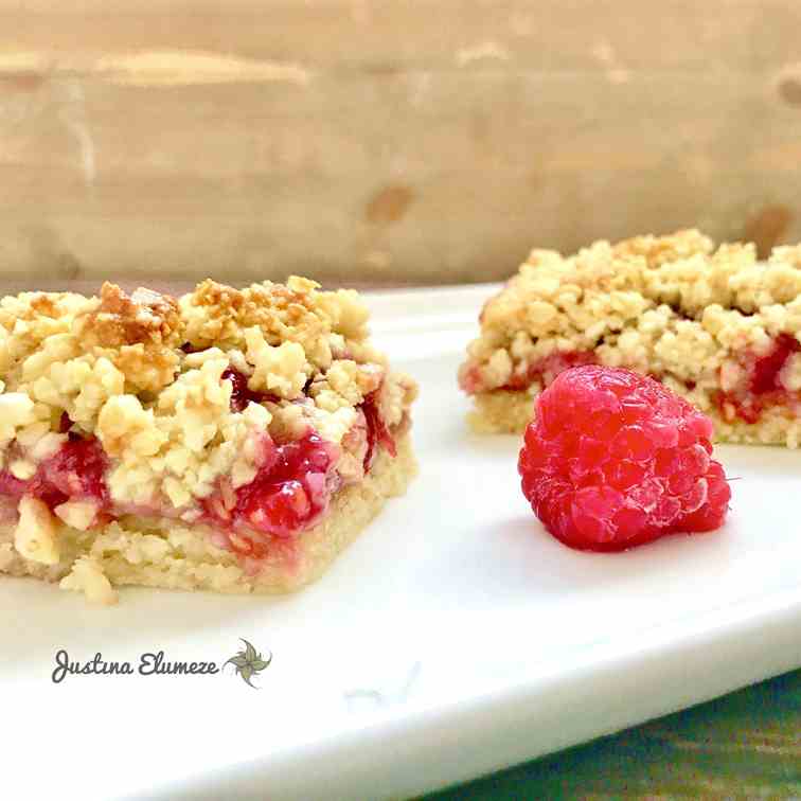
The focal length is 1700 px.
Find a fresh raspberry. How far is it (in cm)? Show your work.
Pixel: (620, 461)
Endpoints: (527, 429), (728, 501)
Apparent size = sqrt((728 - 527)^2 + (501 - 429)^2) = 214 px
Actual size: about 2.2 cm
Depth = focal length * actual size / apparent size = 1700 * 2.2 / 214 = 17.5 cm
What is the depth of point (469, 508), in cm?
18.7
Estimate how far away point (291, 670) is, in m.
0.154
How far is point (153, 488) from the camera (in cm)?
16.8
